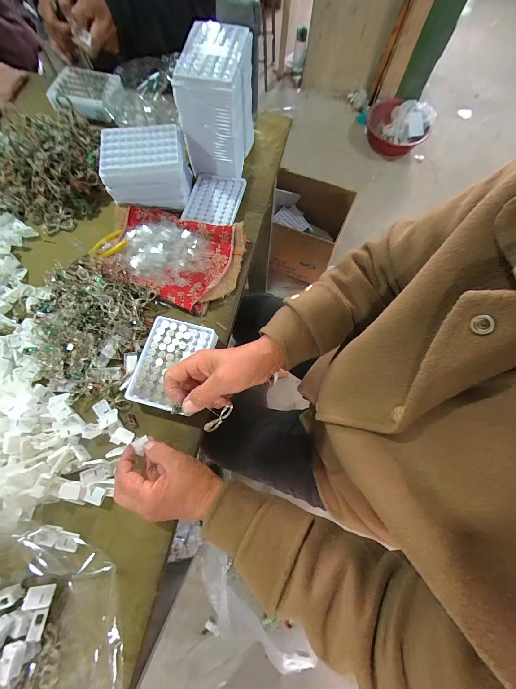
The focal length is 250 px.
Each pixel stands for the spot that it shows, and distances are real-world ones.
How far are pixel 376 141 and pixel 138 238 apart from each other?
1.727 m

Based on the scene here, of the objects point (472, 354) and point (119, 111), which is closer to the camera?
point (472, 354)

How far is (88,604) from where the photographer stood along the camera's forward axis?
30.5cm

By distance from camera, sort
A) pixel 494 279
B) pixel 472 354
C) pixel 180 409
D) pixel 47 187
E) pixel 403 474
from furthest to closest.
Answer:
pixel 47 187 → pixel 180 409 → pixel 403 474 → pixel 494 279 → pixel 472 354

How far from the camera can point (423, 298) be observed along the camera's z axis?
0.200 meters

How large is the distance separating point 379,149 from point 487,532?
1.922m

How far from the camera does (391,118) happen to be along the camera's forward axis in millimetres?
1476

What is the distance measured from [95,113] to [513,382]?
790mm

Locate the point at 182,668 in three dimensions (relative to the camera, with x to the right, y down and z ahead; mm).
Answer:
(-244, 1049, 820)

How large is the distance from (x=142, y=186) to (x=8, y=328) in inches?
12.21

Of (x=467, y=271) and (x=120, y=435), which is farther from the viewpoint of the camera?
(x=120, y=435)

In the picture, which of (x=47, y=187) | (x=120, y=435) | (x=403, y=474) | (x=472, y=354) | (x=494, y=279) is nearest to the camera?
(x=472, y=354)

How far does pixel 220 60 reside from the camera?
357mm

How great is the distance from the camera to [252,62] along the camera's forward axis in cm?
40.5

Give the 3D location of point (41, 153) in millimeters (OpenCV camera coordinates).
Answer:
(-357, -314, 417)

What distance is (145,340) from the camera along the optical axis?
0.402 m

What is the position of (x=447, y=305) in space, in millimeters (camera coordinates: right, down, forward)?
(146, -30, 194)

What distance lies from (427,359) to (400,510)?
0.385 ft

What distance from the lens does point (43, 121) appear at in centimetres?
43.0

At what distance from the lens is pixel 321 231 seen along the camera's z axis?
1243mm

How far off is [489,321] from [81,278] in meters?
0.461

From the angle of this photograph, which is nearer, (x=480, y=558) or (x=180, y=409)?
(x=480, y=558)

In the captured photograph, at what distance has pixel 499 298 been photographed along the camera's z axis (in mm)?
136
